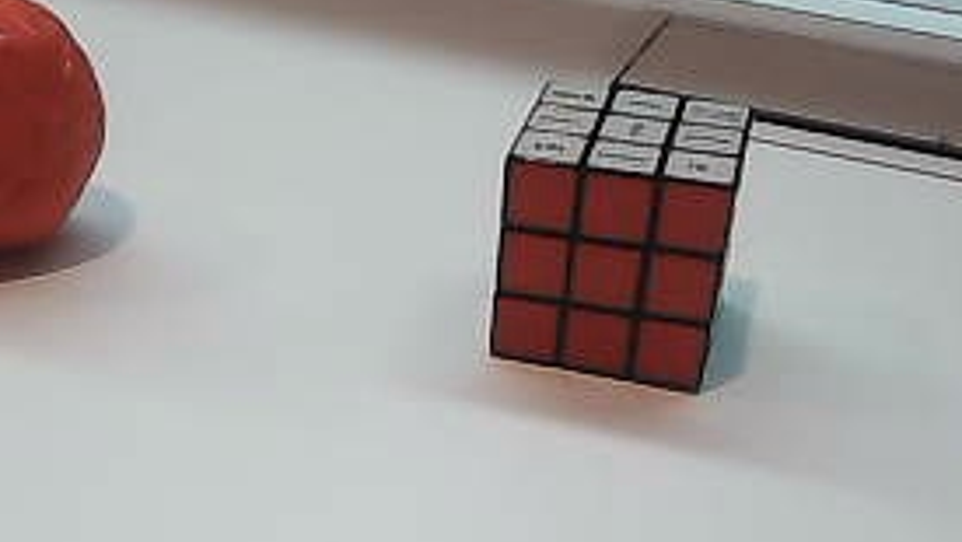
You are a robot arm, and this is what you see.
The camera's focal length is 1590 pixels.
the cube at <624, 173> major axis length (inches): 3
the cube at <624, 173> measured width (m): 0.06
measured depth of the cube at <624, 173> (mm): 389
